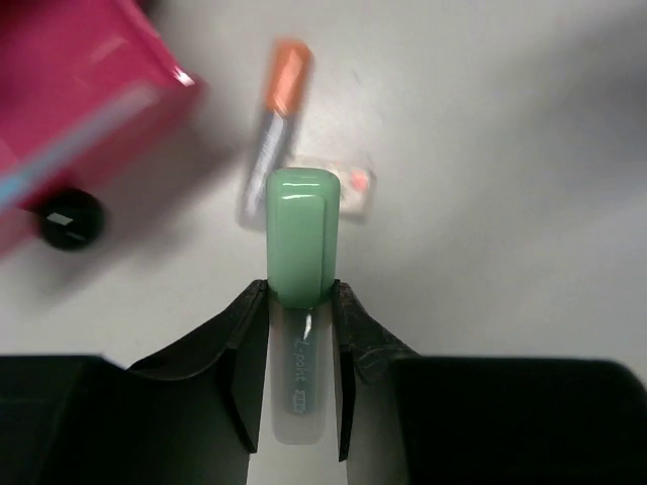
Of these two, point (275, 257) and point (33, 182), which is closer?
point (275, 257)

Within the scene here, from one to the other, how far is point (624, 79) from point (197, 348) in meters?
0.305

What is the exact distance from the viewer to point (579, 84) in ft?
0.825

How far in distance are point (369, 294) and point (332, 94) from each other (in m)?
0.134

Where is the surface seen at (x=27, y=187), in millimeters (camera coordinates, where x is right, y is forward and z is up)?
(-122, 166, 25)

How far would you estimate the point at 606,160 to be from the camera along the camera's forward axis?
25.4 cm

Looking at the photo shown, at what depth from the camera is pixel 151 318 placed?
0.275 meters

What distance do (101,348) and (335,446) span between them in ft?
0.583

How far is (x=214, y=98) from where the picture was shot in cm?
26.1

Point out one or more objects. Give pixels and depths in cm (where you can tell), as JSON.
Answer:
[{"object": "open pink drawer", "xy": [71, 91]}, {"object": "green pen", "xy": [301, 227], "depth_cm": 12.1}, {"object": "white eraser", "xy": [351, 191], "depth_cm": 26.1}]

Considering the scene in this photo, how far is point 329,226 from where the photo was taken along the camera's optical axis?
0.121 meters

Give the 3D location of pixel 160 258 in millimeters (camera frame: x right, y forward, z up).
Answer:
(-107, 271, -8)

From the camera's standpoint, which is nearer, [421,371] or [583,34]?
[421,371]

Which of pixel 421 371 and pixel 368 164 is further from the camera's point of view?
pixel 368 164

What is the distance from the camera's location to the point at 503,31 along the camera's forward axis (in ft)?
0.823

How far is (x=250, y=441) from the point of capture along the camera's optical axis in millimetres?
99

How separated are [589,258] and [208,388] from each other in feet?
0.914

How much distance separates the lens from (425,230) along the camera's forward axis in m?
0.262
